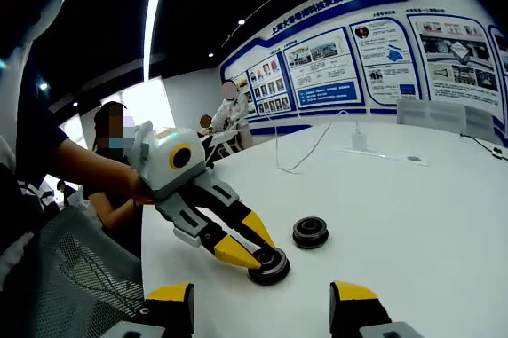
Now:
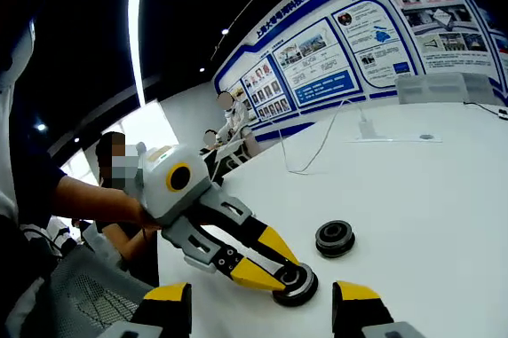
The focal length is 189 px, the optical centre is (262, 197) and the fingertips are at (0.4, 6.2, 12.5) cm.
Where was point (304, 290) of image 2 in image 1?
[276, 271]
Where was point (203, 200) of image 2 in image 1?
[197, 181]
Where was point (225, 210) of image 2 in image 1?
[215, 192]
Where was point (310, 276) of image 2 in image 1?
[283, 260]
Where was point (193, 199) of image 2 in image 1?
[188, 178]
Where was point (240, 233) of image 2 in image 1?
[226, 214]
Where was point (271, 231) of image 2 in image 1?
[254, 215]
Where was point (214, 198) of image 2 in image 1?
[207, 180]
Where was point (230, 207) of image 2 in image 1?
[220, 190]
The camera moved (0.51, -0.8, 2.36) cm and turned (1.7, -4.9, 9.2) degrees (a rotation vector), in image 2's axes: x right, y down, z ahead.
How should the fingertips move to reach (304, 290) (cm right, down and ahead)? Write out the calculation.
Match in image 1: (276, 271)
Lens distortion: too large to triangulate
Depth ≈ 14.4 cm
Right of the camera ≈ 3.6 cm
Down from the camera ≈ 8.0 cm
Offset = (right, down, depth) - fingertips = (3.6, 8.0, 14.4) - (0.4, 6.2, 12.5) = (3.2, 1.8, 1.9) cm
Between the fingers? no
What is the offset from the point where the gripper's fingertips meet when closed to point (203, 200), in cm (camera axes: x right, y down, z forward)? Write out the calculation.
Match in image 1: (197, 181)
Lens distortion: too large to triangulate
Depth ≈ 19.6 cm
Right of the camera ≈ -6.3 cm
Down from the camera ≈ 0.3 cm
Offset = (right, down, depth) - fingertips = (-6.3, 0.3, 19.6) - (0.4, 6.2, 12.5) = (-6.7, -5.9, 7.1) cm
Between the fingers? no
